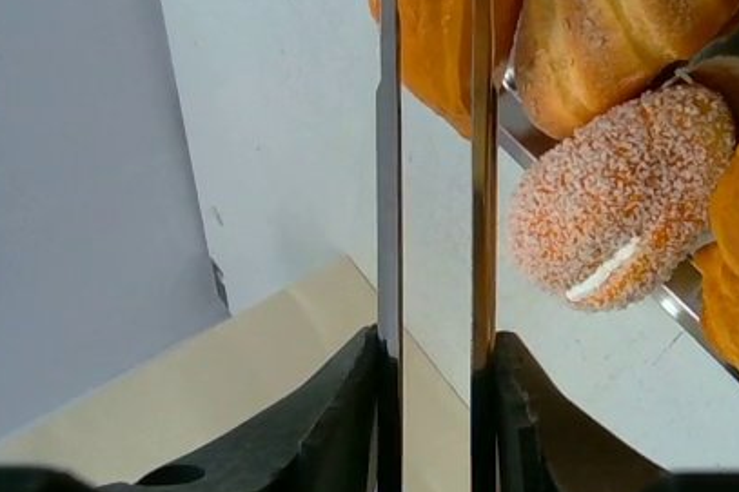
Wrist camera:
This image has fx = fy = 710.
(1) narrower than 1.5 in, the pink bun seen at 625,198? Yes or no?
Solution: No
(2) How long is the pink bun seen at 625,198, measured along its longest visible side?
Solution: 3.5 in
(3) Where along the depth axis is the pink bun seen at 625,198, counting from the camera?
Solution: 9.1 in
